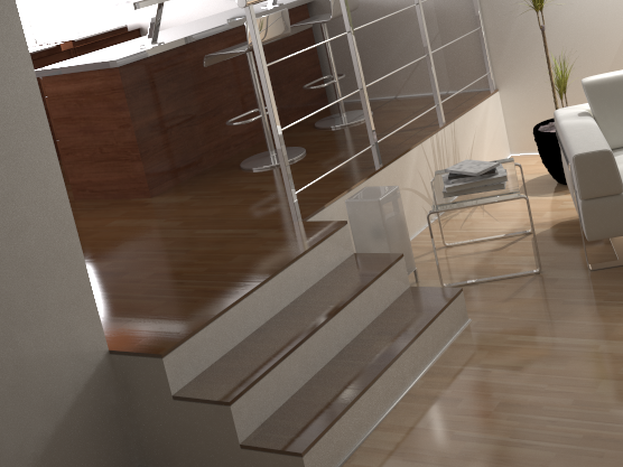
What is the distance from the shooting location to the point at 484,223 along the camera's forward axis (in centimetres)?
526

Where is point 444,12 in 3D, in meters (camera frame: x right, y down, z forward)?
(0.86, -1.42, 6.21)

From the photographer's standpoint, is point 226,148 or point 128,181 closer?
point 128,181

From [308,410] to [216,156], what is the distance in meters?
2.74

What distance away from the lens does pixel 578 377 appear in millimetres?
3549

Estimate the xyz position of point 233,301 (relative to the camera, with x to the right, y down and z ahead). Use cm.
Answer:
(-28, 24, 374)

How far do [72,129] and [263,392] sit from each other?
2.73 meters

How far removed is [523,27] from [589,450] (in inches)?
136

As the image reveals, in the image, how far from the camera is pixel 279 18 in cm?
542

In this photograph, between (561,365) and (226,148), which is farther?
(226,148)

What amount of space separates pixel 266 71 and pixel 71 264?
1327 millimetres

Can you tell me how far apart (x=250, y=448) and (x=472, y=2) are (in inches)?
144

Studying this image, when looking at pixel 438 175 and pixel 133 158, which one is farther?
pixel 133 158

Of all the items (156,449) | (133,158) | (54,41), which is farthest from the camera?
(54,41)

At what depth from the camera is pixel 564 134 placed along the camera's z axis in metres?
4.41

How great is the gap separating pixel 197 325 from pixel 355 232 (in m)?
1.18

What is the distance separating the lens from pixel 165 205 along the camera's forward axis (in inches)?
208

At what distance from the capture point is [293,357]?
3.61m

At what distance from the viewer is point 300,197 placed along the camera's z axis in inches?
191

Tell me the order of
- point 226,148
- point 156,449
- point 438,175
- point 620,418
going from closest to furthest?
point 620,418, point 156,449, point 438,175, point 226,148

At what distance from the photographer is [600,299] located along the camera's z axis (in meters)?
4.08

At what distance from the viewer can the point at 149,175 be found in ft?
18.0

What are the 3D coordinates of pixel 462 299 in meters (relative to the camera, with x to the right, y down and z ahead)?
(0.63, 0.27, 4.14)
